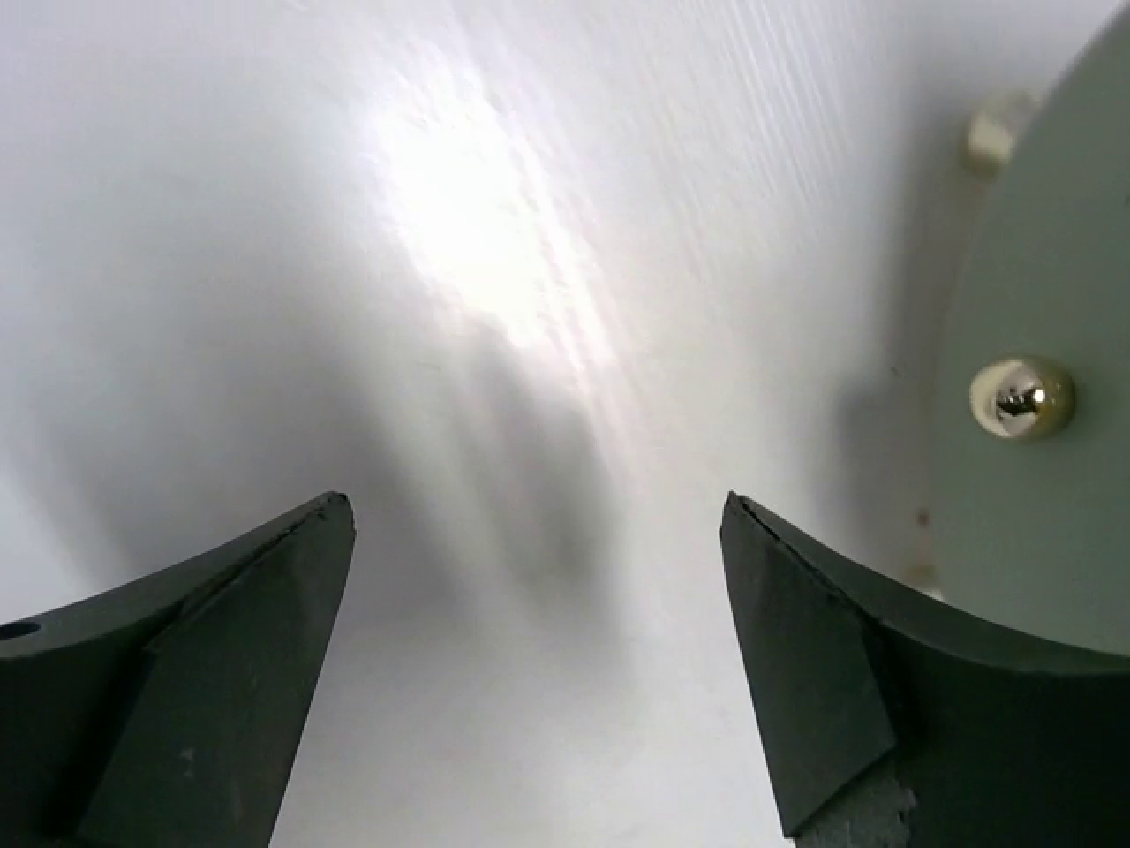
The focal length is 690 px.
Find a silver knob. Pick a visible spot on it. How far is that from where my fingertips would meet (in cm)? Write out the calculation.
Where the fingertips would meet: at (536, 511), depth: about 14.9 cm
Silver knob: at (1021, 398), depth: about 16.6 cm
Forward = object depth - fingertip depth = 16.6 - 14.9 = 1.7 cm
Right of the fingertips: about 11.7 cm
Down from the fingertips: about -2.5 cm
Distance = sqrt(forward^2 + right^2 + down^2) = sqrt(1.7^2 + 11.7^2 + (-2.5)^2) = 12.1 cm
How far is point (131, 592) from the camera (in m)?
0.091
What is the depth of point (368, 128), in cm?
17.8
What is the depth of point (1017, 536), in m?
0.172
